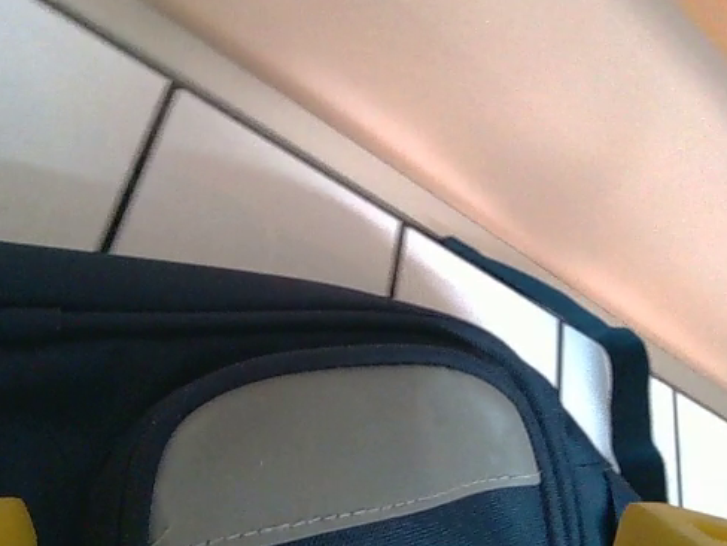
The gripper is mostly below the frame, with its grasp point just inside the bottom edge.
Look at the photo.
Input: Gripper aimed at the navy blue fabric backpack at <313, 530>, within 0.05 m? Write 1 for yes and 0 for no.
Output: 1
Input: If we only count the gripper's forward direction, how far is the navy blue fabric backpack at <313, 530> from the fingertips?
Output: 1 in
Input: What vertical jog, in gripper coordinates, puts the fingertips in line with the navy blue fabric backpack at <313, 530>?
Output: 1 in down
